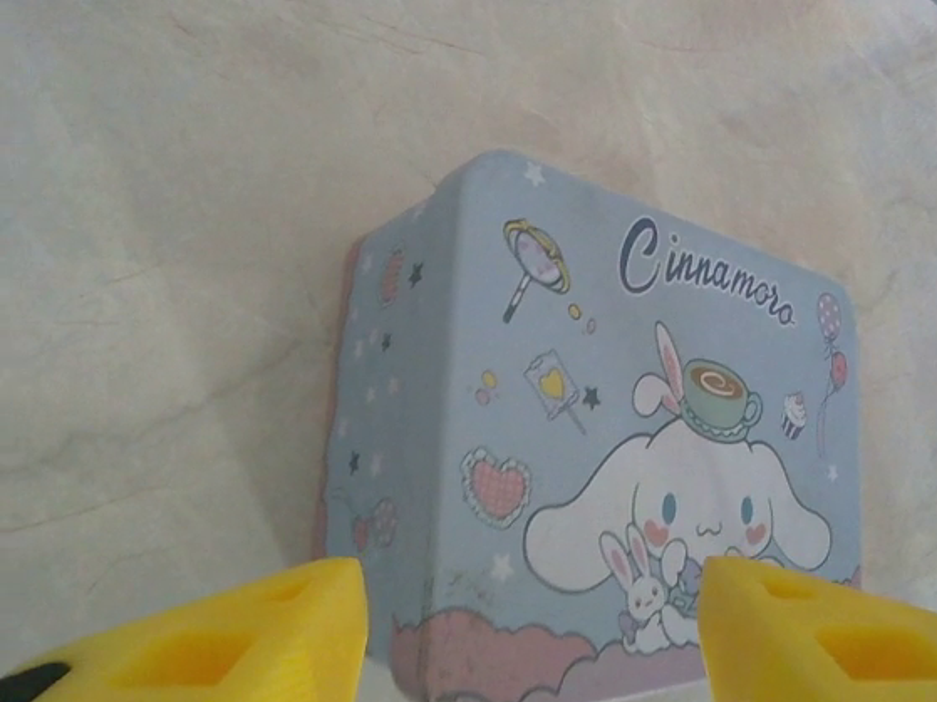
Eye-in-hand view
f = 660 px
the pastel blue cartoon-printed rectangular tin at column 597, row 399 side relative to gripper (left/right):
right
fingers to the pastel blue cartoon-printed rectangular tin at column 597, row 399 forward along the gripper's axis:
2.9 in
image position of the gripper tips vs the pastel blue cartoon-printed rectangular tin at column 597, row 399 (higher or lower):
lower
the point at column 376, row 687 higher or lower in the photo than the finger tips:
lower
